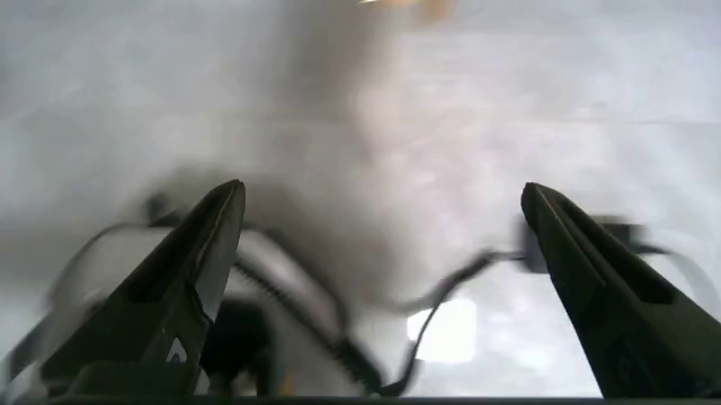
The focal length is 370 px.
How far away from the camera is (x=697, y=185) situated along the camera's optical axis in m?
0.688

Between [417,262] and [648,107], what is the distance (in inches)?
20.98

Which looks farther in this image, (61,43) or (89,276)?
(61,43)

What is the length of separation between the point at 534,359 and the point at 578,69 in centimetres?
56.2

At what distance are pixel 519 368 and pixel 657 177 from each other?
44.6 cm

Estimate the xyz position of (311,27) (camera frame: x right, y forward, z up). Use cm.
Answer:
(-9.7, 73.3, 34.7)

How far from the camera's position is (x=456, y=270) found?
2.323 ft

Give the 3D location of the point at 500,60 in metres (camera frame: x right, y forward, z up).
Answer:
(0.273, 0.714, 0.275)

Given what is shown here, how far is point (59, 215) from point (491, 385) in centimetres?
93.6

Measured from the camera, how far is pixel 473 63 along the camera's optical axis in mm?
716

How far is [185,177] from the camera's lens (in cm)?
74.6

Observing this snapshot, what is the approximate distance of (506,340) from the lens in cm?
69.6

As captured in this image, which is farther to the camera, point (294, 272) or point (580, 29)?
point (580, 29)

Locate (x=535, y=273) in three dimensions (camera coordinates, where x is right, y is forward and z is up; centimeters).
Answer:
(33.2, 69.7, -13.7)

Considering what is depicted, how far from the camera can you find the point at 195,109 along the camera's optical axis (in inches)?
29.47

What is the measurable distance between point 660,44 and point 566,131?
0.808ft

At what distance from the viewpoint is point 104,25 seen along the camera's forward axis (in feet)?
2.504

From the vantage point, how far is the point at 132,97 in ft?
2.491

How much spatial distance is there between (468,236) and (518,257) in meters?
0.102

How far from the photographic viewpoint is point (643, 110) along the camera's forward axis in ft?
2.306

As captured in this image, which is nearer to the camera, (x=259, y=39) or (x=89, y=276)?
(x=89, y=276)
